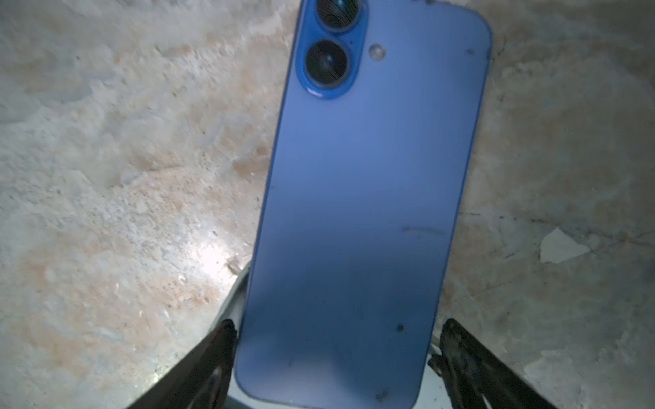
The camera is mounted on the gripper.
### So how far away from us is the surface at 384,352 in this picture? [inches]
3.4 in.

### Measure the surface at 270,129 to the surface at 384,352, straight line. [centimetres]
9.3 cm.

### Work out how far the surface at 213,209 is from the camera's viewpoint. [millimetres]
101 mm.

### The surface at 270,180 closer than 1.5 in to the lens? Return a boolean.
False

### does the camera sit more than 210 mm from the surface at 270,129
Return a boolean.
False

